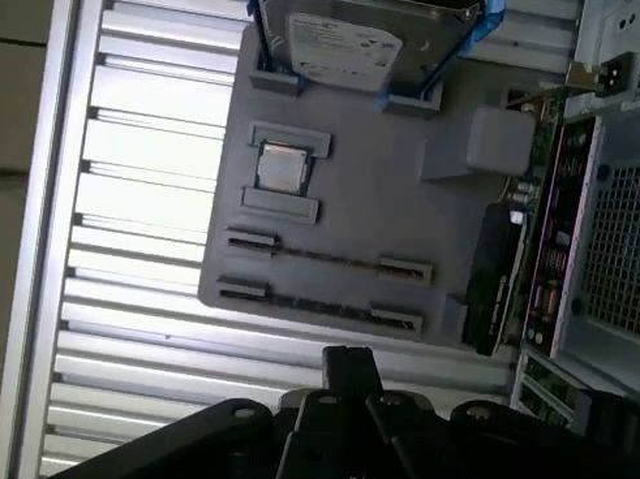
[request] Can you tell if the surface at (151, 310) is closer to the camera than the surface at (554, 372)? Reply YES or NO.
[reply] NO.
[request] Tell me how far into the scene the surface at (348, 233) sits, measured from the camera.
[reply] Approx. 37.1 centimeters.
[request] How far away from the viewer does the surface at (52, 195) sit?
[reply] Approx. 37.6 centimeters.
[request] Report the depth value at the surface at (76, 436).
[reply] Approx. 38.7 centimeters.
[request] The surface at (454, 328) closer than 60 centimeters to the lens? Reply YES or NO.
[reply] YES.
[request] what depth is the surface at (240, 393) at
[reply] Approx. 38.7 centimeters.
